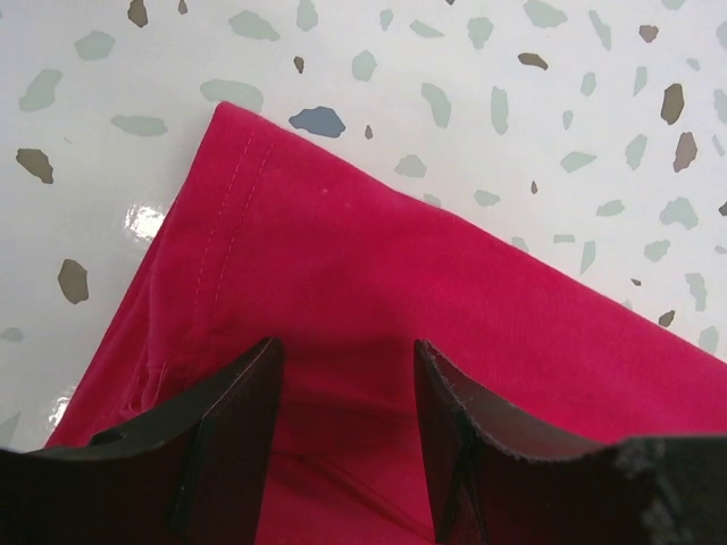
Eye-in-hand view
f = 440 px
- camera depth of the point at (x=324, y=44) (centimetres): 16.1
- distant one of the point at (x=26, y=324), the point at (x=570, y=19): point at (x=570, y=19)
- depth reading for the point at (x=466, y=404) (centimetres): 8.9
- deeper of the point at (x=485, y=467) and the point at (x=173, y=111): point at (x=173, y=111)
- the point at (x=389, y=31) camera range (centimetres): 16.8
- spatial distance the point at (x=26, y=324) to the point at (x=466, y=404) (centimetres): 13.3
